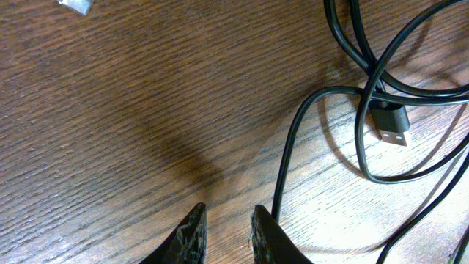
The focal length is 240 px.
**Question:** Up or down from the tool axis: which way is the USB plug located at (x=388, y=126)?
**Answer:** up

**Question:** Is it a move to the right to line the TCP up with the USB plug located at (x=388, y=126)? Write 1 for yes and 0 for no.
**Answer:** 1

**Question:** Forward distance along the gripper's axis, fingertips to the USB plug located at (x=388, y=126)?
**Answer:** ~3.8 cm

